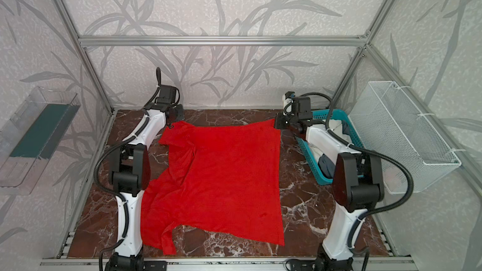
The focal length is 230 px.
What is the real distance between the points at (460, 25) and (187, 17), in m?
0.844
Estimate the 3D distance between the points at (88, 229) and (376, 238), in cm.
103.7
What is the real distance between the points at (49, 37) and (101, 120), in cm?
48.2
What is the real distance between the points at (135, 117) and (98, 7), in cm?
52.4
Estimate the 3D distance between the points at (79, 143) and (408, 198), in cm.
113.2
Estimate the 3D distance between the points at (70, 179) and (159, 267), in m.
0.508
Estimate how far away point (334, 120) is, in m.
1.057
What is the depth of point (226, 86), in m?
1.187
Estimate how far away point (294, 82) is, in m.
1.175
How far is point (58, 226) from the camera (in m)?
0.880
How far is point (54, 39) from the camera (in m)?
0.857
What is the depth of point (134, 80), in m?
1.147
